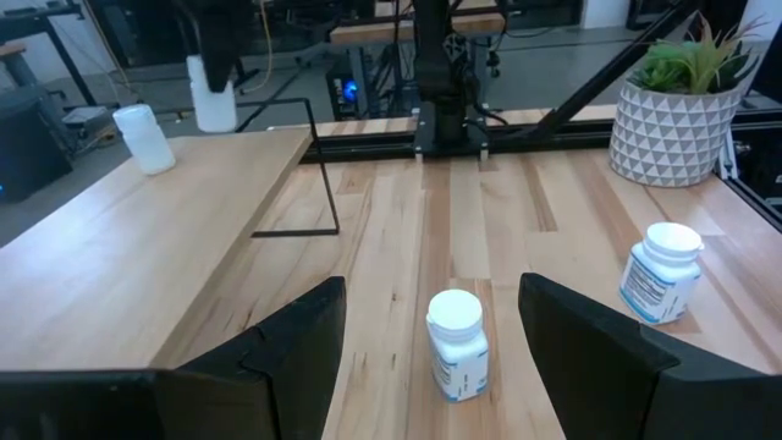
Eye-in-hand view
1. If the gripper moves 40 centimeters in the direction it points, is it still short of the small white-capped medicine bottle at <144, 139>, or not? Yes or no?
no
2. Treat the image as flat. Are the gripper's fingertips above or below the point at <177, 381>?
In the image, the gripper's fingertips are above the point at <177, 381>.
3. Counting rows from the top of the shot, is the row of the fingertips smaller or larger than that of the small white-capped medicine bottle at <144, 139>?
The row number is larger for the fingertips.
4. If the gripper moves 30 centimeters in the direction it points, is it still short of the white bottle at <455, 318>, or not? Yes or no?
no
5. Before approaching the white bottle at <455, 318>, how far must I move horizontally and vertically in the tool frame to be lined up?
Go 0.033 meters to the right and 0.106 meters down.
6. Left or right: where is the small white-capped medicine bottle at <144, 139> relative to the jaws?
Confirmed: left.
